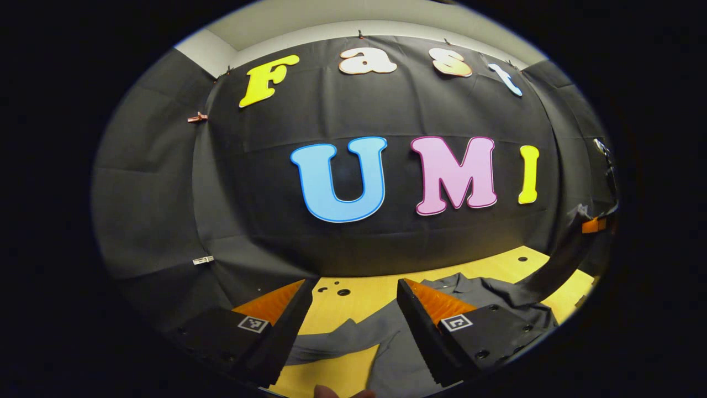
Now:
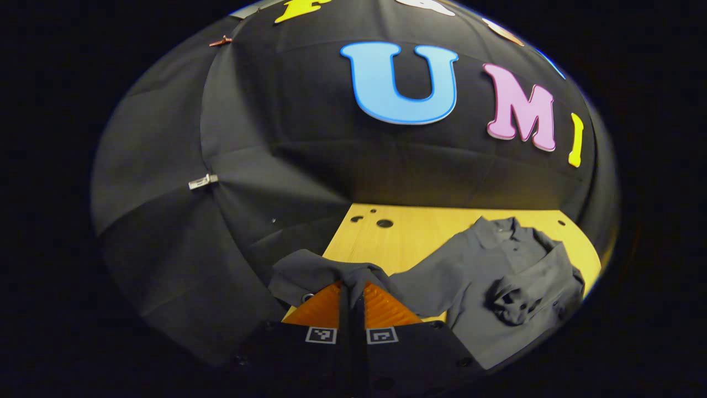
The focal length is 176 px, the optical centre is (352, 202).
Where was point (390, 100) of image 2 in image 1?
[331, 204]
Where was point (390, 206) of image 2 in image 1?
[350, 278]
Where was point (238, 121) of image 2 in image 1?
[224, 215]
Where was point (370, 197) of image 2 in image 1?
[334, 272]
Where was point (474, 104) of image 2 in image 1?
[403, 188]
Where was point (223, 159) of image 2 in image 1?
[216, 244]
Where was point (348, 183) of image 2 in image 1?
[316, 262]
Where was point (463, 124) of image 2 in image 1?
[394, 211]
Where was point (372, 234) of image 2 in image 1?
[332, 301]
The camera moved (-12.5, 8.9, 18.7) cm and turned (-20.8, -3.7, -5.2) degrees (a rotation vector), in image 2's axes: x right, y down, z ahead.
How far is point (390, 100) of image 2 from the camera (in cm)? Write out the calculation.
In image 1: (331, 204)
Lens distortion: too large to triangulate
Estimated depth ≈ 38.8 cm
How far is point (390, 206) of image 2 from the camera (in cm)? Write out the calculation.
In image 1: (350, 278)
Lens distortion: too large to triangulate
Estimated depth ≈ 65.5 cm
